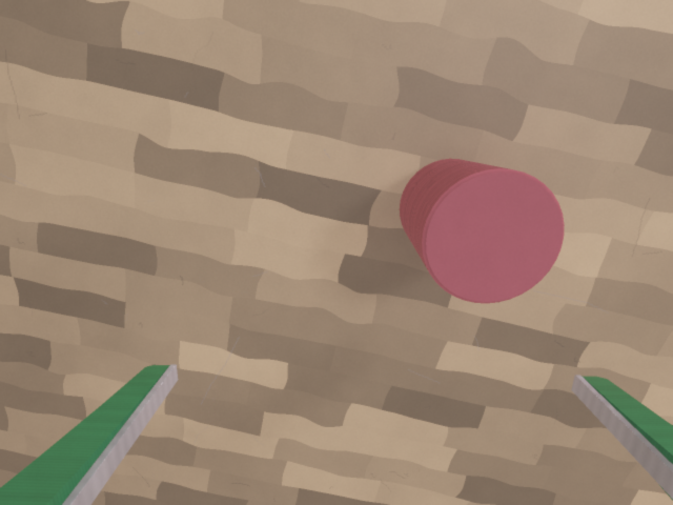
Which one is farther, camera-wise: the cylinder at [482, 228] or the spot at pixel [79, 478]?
the cylinder at [482, 228]
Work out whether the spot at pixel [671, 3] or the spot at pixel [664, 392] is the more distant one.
the spot at pixel [664, 392]
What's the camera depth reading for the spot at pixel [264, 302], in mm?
185 mm
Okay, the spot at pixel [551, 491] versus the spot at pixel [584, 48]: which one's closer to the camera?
the spot at pixel [584, 48]
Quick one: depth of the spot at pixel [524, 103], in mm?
153 mm
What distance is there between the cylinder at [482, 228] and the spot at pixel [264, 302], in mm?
113 mm
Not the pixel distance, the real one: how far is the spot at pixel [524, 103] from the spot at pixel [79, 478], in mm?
183 mm
